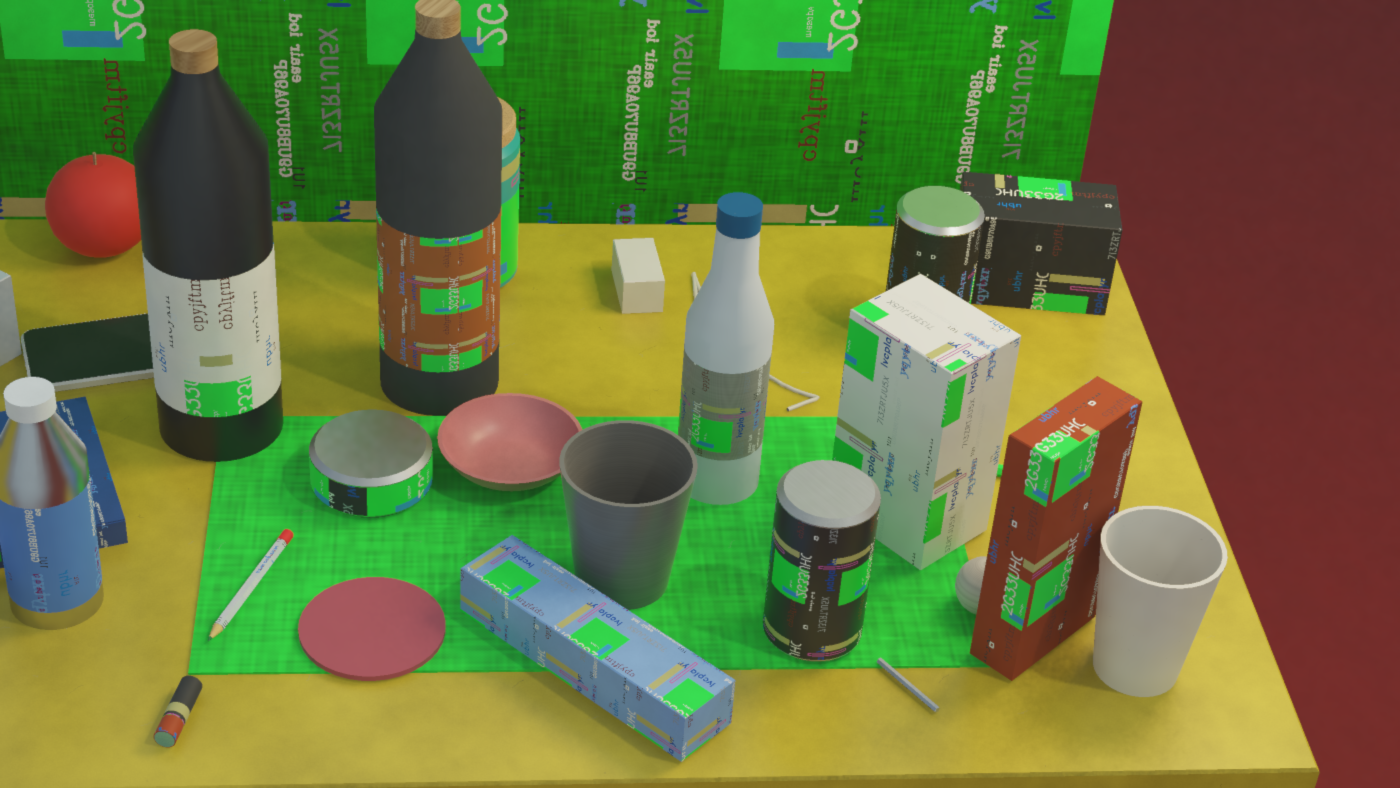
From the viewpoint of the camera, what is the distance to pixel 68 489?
146.6 cm

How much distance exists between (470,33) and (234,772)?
2.495ft

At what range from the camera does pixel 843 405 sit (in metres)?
1.614

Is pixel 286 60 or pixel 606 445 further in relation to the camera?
pixel 286 60

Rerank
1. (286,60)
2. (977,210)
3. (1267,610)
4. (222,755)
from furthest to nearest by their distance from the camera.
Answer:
(1267,610) → (286,60) → (977,210) → (222,755)

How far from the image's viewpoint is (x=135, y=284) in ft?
6.025

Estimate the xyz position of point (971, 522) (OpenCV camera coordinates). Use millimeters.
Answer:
(188, 89, 1638)

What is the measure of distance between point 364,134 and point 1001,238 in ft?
1.839

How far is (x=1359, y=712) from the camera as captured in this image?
2.466 m

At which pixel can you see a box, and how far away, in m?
(638,275), 1.835 m

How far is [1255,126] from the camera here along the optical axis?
3435 mm

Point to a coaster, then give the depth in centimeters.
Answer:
(371, 628), 153.5 centimeters

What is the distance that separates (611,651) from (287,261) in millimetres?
547

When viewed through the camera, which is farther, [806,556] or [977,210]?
[977,210]

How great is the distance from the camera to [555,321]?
1832mm

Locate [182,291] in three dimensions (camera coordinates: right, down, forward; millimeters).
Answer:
(-346, -69, 1580)

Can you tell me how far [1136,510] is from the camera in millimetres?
1524

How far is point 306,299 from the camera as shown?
1835 mm

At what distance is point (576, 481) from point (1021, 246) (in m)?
0.472
